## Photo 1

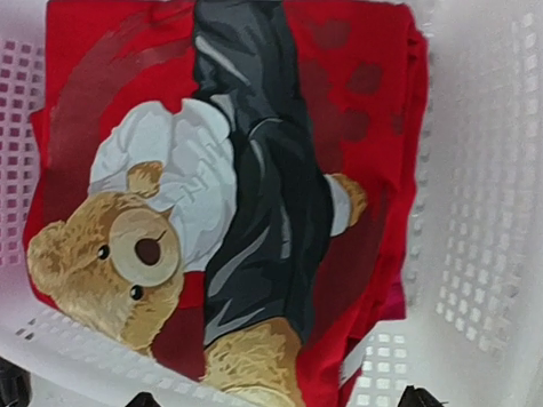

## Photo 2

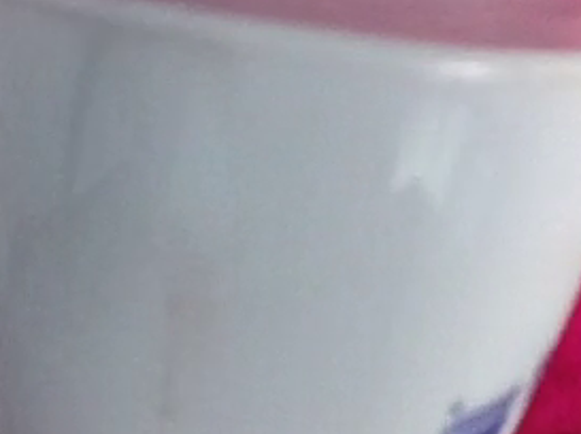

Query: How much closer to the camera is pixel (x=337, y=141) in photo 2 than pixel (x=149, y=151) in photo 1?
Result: 20 cm
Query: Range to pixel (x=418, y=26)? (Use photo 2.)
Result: 4 cm
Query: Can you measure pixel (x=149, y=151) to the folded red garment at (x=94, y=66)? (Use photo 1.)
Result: 7 cm
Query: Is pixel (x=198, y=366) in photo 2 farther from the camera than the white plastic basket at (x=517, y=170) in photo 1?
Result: no
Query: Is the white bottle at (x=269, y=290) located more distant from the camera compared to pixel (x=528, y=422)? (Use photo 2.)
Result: no
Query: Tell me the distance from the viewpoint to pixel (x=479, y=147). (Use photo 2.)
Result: 4 cm
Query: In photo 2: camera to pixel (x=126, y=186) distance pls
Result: 4 cm
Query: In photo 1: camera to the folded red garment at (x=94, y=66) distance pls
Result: 23 cm
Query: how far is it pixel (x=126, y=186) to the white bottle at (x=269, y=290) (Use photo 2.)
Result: 1 cm
